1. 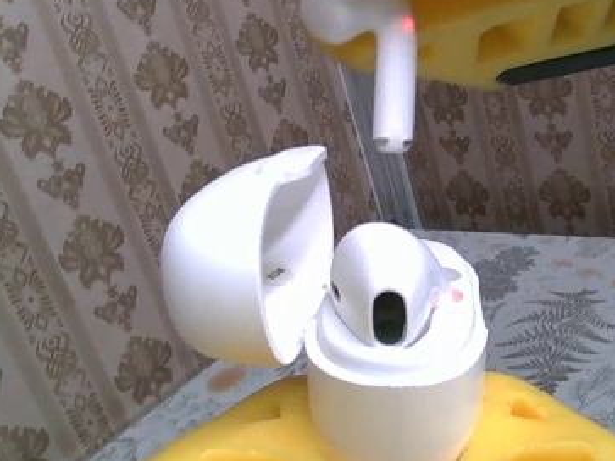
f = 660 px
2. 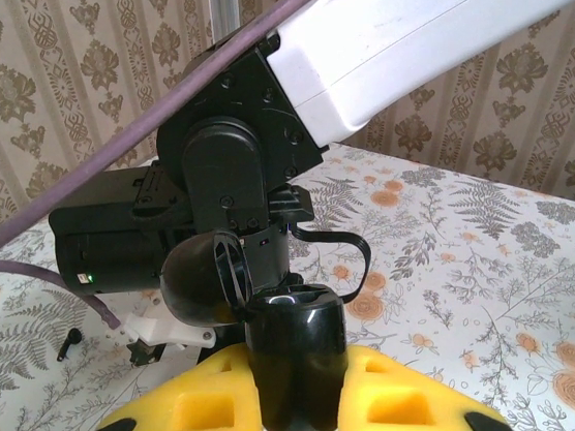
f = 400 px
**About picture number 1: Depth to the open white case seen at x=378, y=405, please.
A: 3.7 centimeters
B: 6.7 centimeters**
B

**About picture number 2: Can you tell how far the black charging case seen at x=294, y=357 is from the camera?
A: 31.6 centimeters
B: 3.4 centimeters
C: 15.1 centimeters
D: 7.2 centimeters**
D

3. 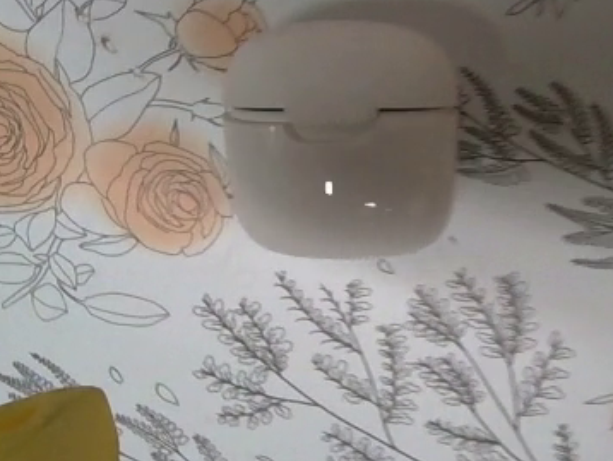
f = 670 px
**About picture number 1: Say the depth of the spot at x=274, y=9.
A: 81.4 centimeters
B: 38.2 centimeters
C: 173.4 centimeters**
A

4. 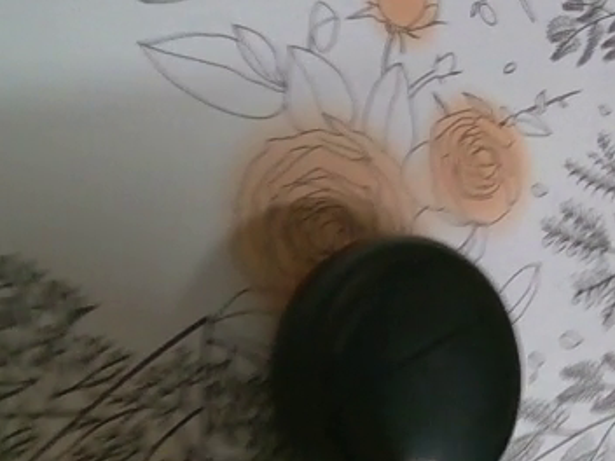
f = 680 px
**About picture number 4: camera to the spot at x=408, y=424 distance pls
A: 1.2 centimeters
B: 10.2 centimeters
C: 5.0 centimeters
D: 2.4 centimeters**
B

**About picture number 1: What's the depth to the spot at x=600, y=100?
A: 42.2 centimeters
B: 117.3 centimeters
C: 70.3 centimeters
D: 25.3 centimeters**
C

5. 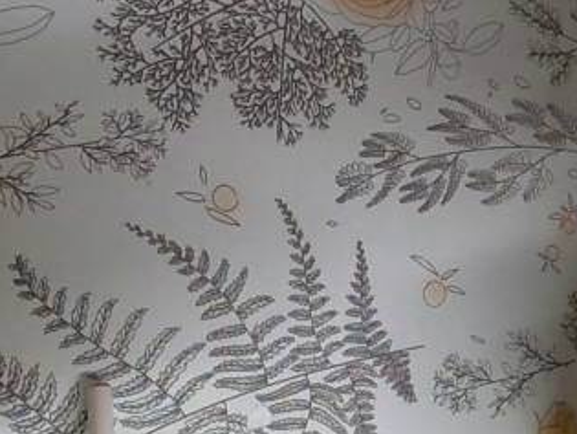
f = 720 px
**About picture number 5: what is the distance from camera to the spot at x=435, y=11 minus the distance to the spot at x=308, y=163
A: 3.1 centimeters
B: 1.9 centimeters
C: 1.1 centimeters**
A

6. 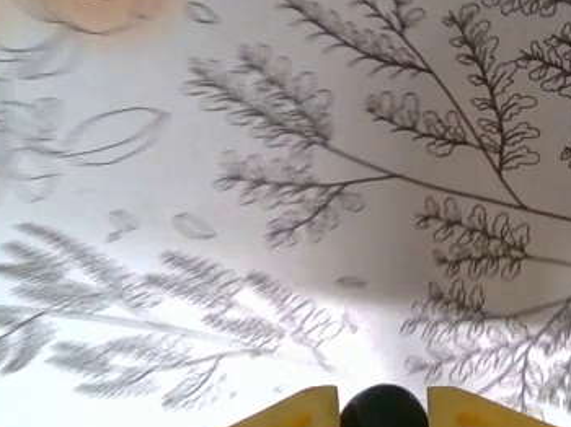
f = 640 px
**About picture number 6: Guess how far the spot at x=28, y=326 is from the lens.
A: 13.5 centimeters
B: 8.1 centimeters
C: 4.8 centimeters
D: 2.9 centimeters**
A

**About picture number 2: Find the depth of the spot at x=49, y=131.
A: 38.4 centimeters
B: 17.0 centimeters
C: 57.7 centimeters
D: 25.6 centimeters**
C

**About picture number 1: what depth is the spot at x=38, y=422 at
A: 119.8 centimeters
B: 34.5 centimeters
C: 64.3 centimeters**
C

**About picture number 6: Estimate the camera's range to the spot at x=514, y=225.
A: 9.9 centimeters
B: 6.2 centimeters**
A

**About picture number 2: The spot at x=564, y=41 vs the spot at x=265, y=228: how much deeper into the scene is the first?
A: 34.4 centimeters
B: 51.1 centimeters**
A

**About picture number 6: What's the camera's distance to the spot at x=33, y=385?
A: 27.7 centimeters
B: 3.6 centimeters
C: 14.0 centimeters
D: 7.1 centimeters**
C

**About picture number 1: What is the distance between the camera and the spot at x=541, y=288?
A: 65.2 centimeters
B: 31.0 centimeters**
A

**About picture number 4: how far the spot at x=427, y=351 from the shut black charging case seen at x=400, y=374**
0.6 centimeters.

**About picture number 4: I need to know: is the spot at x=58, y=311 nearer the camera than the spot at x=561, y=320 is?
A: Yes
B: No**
A

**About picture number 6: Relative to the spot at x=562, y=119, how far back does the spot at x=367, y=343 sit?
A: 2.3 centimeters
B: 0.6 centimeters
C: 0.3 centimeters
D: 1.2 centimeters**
A

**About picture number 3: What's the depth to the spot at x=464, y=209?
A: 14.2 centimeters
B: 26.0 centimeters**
A

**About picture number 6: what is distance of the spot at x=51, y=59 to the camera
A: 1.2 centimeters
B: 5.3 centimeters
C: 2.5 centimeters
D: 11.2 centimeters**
D

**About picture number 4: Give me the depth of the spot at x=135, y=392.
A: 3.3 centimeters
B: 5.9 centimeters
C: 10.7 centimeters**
C

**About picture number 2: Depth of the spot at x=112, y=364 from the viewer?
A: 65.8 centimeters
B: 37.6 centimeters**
B

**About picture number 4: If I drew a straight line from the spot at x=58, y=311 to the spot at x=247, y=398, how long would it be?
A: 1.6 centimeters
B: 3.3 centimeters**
B

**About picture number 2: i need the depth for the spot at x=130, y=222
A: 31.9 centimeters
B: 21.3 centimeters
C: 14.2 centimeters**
B

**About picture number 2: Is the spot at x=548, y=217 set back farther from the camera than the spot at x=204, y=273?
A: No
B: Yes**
B

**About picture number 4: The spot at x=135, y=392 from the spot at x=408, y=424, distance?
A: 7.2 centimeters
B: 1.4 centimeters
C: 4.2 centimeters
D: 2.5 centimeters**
C

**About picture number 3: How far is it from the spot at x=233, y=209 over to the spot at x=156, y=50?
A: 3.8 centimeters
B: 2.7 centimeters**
A

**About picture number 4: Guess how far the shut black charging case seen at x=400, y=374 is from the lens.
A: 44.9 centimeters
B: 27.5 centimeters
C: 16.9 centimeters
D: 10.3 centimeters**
D

